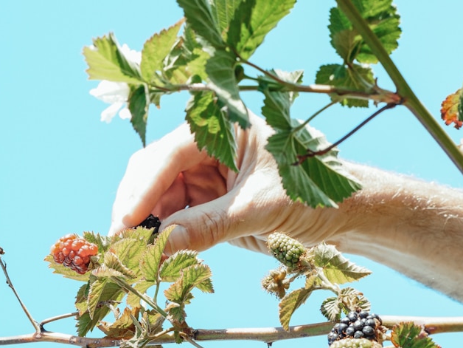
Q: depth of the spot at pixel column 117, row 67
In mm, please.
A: The depth of the spot at pixel column 117, row 67 is 371 millimeters.
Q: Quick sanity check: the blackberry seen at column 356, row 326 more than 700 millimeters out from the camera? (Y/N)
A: N.
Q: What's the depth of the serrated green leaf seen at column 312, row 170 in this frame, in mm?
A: The distance between the lens and the serrated green leaf seen at column 312, row 170 is 382 millimeters.
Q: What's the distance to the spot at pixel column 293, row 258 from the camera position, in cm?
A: The range from the camera to the spot at pixel column 293, row 258 is 47.7 centimeters.
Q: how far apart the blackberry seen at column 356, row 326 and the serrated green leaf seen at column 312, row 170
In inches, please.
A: A straight line from the blackberry seen at column 356, row 326 to the serrated green leaf seen at column 312, row 170 would be 3.0 inches long.
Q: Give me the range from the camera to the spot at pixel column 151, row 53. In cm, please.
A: From the viewpoint of this photo, the spot at pixel column 151, row 53 is 36.9 centimeters away.
